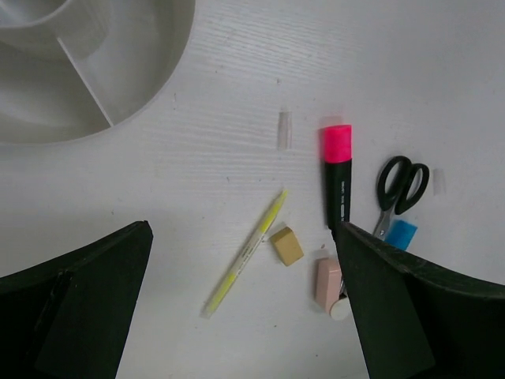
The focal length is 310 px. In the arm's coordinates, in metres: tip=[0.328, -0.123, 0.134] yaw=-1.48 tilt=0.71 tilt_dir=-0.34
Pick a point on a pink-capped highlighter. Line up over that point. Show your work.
Pink-capped highlighter: at (337, 137)
Going straight down, the gripper lands at: (197, 178)
Gap right in the picture ≈ 0.126 m
Gap up in the picture ≈ 0.032 m
Picture right, in the arm's axes = (cos(yaw), sin(yaw)) = (cos(-1.48), sin(-1.48)) = (0.091, -0.996)
Picture up, in the arm's axes = (-sin(yaw), cos(yaw)) = (0.996, 0.091)
Move = gap right · picture right + gap up · picture up = 0.126 · (0.091, -0.996) + 0.032 · (0.996, 0.091) = (0.043, -0.123) m
Target = tip + move = (0.328, -0.123) + (0.043, -0.123) = (0.371, -0.246) m
Distance to move = √(0.043² + (-0.123)²) = 0.130 m
Lined up before the move (within 0.02 m)? 0.130 ≥ 0.02, so no
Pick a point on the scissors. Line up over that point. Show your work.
Scissors: at (395, 200)
Going straight down, the gripper lands at: (197, 178)
Gap right in the picture ≈ 0.214 m
Gap up in the picture ≈ -0.041 m
Picture right, in the arm's axes = (cos(yaw), sin(yaw)) = (cos(-1.48), sin(-1.48)) = (0.091, -0.996)
Picture up, in the arm's axes = (-sin(yaw), cos(yaw)) = (0.996, 0.091)
Move = gap right · picture right + gap up · picture up = 0.214 · (0.091, -0.996) + (-0.041) · (0.996, 0.091) = (-0.021, -0.217) m
Target = tip + move = (0.328, -0.123) + (-0.021, -0.217) = (0.307, -0.340) m
Distance to move = √((-0.021)² + (-0.217)²) = 0.218 m
Lined up before the move (within 0.02 m)? 0.218 ≥ 0.02, so no
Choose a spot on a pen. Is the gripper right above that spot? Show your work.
Pen: at (246, 253)
Going straight down, the gripper lands at: (197, 178)
Gap right in the picture ≈ 0.042 m
Gap up in the picture ≈ -0.076 m
Picture right, in the arm's axes = (cos(yaw), sin(yaw)) = (cos(-1.48), sin(-1.48)) = (0.091, -0.996)
Picture up, in the arm's axes = (-sin(yaw), cos(yaw)) = (0.996, 0.091)
Move = gap right · picture right + gap up · picture up = 0.042 · (0.091, -0.996) + (-0.076) · (0.996, 0.091) = (-0.072, -0.049) m
Target = tip + move = (0.328, -0.123) + (-0.072, -0.049) = (0.256, -0.172) m
Distance to move = √((-0.072)² + (-0.049)²) = 0.087 m
Lined up (within 0.02 m)? 0.087 ≥ 0.02, so no
